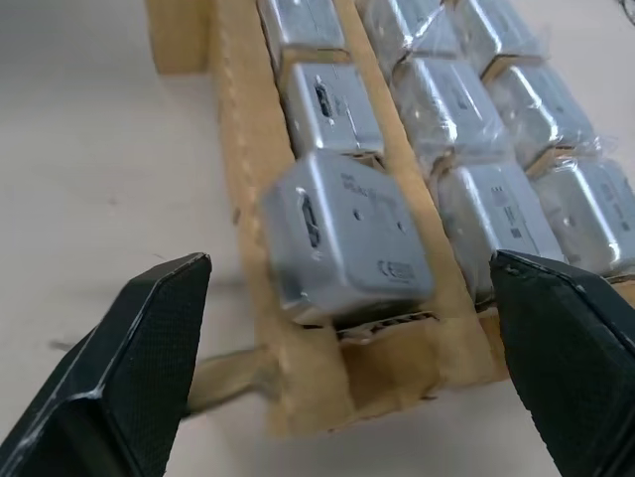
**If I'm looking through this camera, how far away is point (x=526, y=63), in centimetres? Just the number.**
15.7

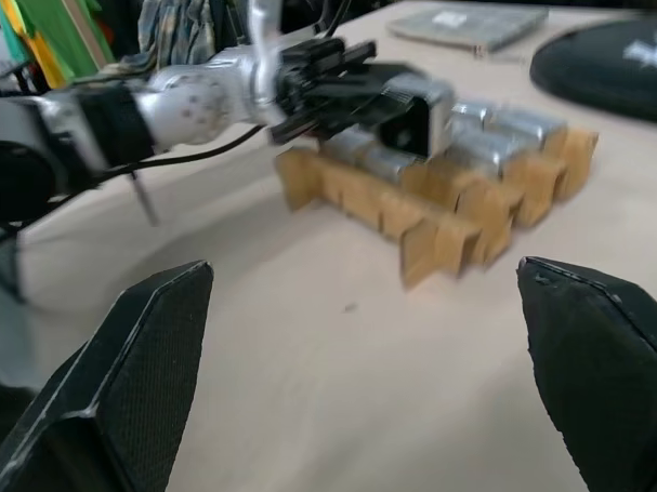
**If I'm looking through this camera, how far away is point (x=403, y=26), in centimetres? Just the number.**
65.4

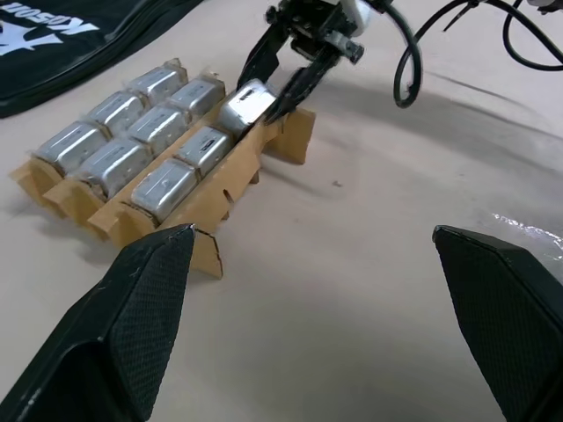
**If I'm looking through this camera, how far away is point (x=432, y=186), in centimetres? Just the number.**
28.8

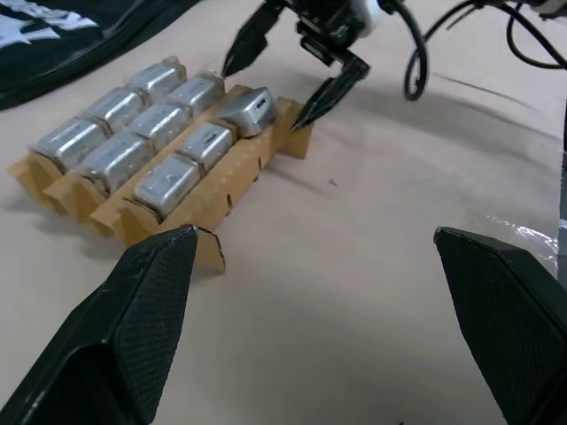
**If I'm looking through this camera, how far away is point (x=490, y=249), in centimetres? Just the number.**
7.6

